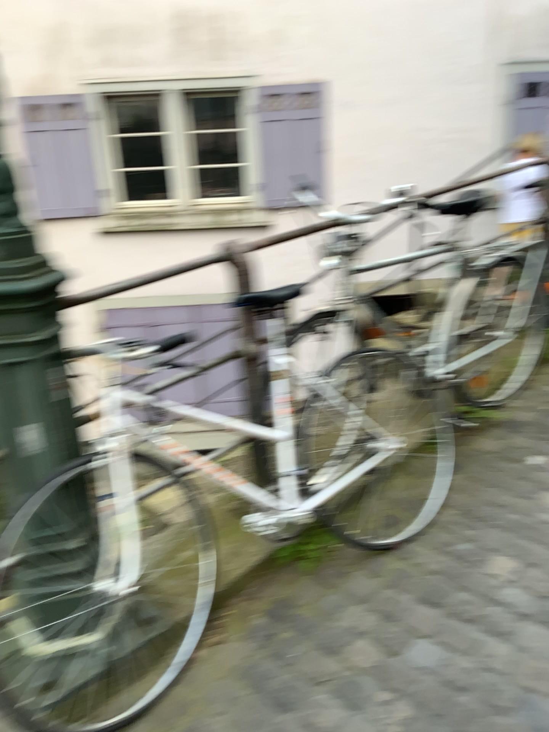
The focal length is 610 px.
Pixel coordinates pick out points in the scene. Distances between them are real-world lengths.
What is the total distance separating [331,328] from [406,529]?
2.44ft

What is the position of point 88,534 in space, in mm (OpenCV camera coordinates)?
(-482, 441, 1564)

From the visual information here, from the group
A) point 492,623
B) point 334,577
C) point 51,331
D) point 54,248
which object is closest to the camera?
point 51,331

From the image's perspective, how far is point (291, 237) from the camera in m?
1.99

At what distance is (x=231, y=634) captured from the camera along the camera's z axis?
1745 mm

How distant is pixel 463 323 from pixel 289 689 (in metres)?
1.71

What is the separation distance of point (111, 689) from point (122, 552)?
36cm

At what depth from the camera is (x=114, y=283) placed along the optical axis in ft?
5.13

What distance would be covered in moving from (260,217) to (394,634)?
1.32 m

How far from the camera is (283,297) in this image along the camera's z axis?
1.88m

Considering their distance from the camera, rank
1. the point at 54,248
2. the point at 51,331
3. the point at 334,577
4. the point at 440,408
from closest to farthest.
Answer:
the point at 51,331 < the point at 54,248 < the point at 334,577 < the point at 440,408

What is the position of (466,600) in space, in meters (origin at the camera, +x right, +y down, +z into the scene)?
(0.56, 0.70, 1.80)

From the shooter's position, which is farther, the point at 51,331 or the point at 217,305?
the point at 217,305

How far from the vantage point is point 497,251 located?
2719 millimetres

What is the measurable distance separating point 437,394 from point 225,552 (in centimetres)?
135

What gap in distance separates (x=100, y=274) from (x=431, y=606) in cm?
133

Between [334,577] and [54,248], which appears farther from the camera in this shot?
[334,577]

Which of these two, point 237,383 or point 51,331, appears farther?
point 237,383

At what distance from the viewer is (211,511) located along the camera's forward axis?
7.14 feet

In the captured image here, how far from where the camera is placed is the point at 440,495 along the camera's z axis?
226 centimetres

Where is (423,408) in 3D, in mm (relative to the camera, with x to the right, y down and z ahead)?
(683, 209, 2809)

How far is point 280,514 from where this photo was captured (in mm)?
1797

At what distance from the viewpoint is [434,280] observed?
8.27 feet
